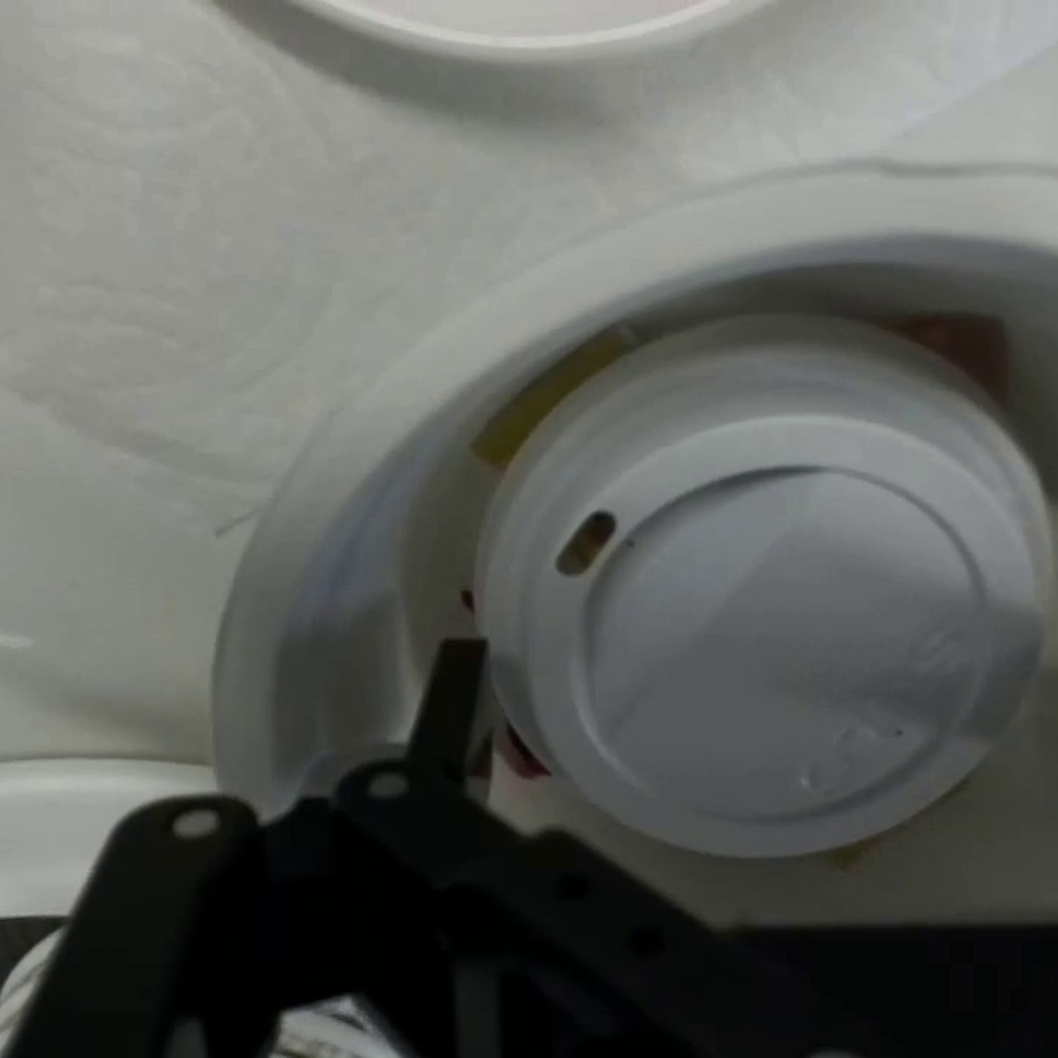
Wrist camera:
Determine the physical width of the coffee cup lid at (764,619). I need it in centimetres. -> Roughly 8.3 centimetres.
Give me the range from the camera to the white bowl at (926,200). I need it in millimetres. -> The camera is 103 millimetres from the white bowl at (926,200).
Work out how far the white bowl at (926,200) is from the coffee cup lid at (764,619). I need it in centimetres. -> roughly 7.0 centimetres
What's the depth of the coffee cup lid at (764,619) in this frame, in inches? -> Approximately 6.2 inches.
